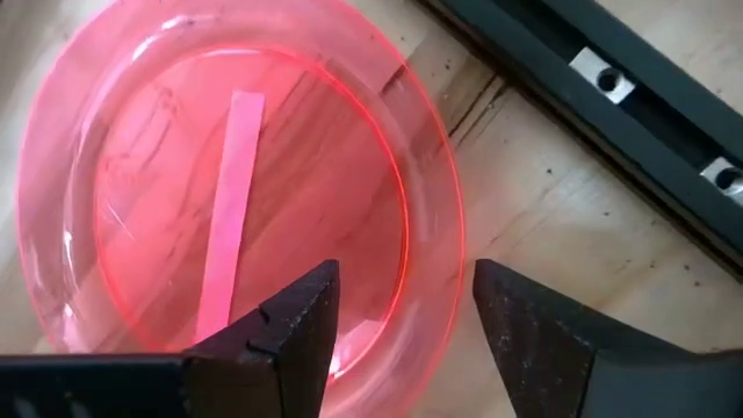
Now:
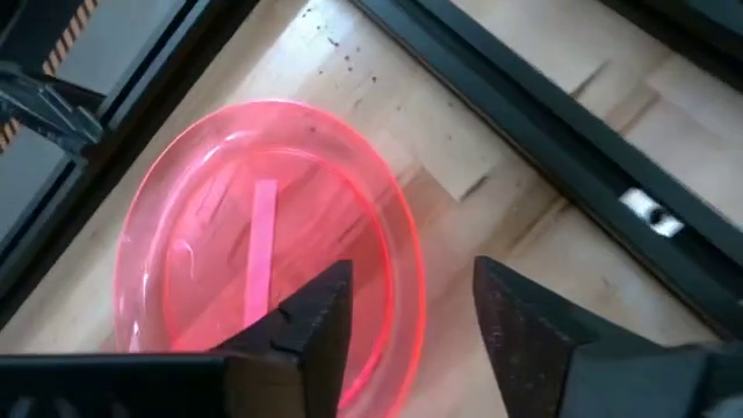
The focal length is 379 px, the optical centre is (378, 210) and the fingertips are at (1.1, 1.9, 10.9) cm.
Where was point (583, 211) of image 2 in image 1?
[524, 88]
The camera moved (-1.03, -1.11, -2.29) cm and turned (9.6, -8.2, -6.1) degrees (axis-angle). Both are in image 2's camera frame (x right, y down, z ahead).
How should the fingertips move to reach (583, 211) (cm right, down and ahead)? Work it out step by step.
In image 1: (524, 88)
Lens distortion: small
Corrected for the turn = (524, 88) rotated by (-9.6, 8.2, 6.1) degrees = (593, 168)
Disparity in y = 168 - 211 = -43 px
Pixels from centre = 168 - 210 = -42 px
Depth = (focal length * move down - pixels from centre * move ahead) / disparity = (379 * (-1.11) - (-42) * (-2.29)) / (-43) = (-420.69 - 96.18) / (-43) = -516.87 / (-43) = 12.0 cm
Right of the camera = (x - centre x) * depth / focal length = (583 - 378) * 12.0 / 379 = 6.5 cm
Down from the camera = (y - centre y) * depth / focal length = (211 - 210) * 12.0 / 379 = 0.0 cm
Offset = (right, down, depth) - fingertips = (6.5, 0.0, 12.0) - (1.1, 1.9, 10.9) = (5.4, -1.9, 1.1) cm
Between the fingers? no
